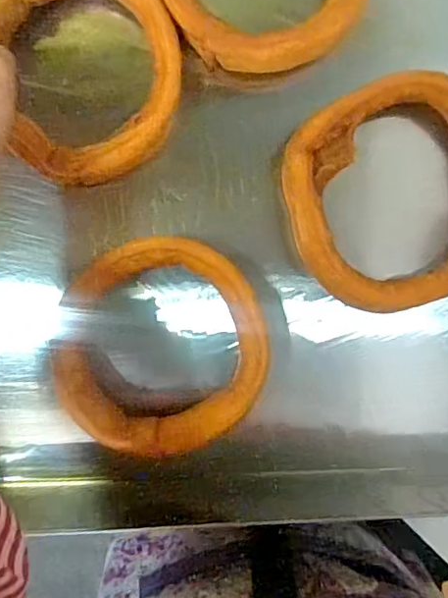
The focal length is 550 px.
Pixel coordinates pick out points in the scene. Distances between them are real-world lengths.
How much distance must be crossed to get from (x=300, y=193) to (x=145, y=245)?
0.423 feet

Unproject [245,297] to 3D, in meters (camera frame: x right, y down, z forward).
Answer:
(0.016, -0.002, 0.434)

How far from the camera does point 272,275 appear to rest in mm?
462

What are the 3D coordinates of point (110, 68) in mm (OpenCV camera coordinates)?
(-102, -205, 477)

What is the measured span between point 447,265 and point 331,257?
93 mm

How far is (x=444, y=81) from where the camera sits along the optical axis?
1.432ft

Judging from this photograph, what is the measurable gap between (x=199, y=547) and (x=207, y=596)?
0.053 metres

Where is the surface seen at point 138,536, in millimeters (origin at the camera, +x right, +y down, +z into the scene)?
(-83, 225, 517)

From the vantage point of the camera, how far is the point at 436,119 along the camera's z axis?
0.460 metres

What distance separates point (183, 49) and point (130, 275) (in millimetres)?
193

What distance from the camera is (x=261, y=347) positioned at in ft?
1.417

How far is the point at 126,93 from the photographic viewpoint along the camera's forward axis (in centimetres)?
49.0

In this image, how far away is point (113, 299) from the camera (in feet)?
1.469

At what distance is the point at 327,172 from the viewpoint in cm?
44.1

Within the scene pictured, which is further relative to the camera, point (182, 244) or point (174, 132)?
point (174, 132)

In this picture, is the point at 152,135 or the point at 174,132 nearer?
the point at 152,135

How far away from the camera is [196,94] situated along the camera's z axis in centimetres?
47.1

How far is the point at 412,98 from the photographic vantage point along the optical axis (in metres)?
0.450

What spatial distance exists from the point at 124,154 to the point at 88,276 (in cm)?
10.1

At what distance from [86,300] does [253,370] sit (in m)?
0.146
